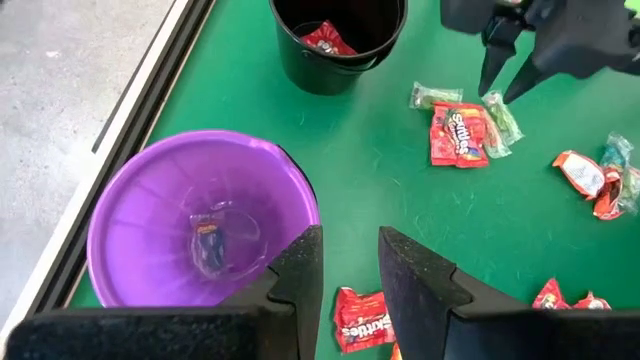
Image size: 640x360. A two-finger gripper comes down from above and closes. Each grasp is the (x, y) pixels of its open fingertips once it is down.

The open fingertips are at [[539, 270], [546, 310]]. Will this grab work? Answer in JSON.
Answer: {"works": true}

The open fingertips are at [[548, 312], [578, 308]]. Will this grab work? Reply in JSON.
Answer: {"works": false, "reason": "misses"}

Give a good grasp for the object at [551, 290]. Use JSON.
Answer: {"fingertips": [[516, 292], [566, 292]]}

